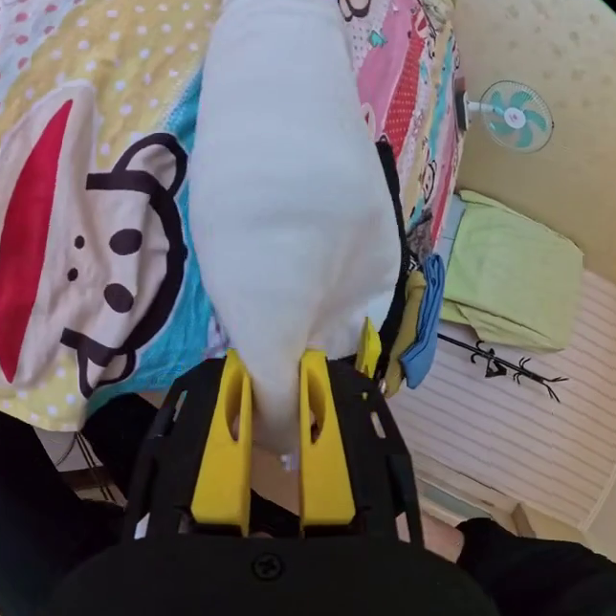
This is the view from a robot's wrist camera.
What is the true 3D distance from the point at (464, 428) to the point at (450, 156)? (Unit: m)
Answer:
2.11 m
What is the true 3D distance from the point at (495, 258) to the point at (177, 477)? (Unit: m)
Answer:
2.52 m
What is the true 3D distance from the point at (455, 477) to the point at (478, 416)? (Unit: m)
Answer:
0.60 m
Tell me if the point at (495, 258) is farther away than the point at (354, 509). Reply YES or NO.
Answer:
YES
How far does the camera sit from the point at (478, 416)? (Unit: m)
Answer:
1.99 m
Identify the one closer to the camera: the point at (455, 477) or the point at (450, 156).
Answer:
the point at (450, 156)
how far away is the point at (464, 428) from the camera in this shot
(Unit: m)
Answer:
2.03 m
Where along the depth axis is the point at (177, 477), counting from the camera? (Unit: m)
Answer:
0.06 m
